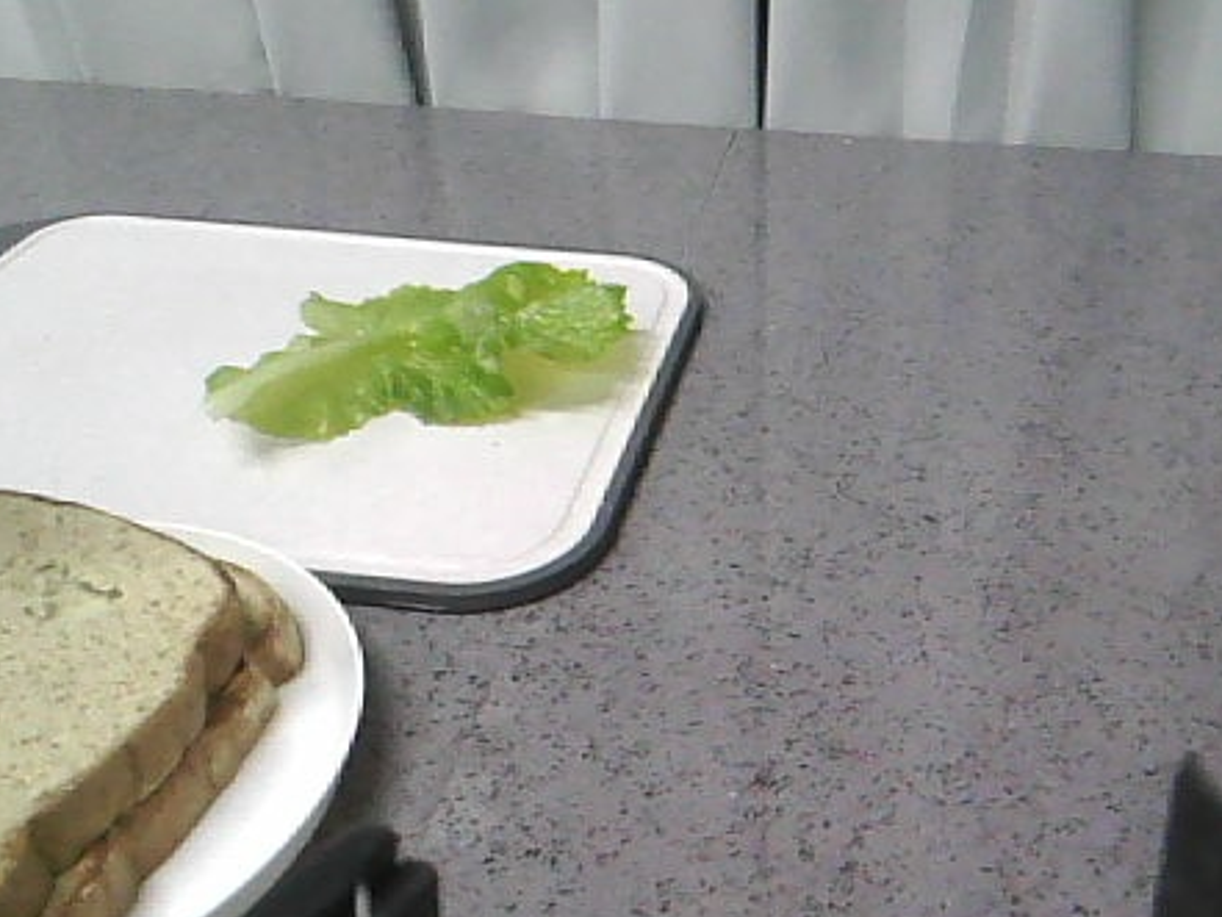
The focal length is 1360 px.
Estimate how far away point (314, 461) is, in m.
0.48
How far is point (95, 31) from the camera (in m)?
0.78
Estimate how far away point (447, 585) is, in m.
0.42
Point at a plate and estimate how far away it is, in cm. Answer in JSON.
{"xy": [245, 843], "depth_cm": 33.1}
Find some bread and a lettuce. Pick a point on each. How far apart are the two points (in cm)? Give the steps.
Bread: at (70, 655), depth ~ 34.4 cm
Lettuce: at (433, 353), depth ~ 50.7 cm
Difference in the image plane ~ 11.1 cm
Depth difference = 50.7 - 34.4 = 16.3 cm
Total distance = sqrt(difference in the image plane**2 + depth difference**2) = sqrt(11.1**2 + 16.3**2) = 19.7 cm
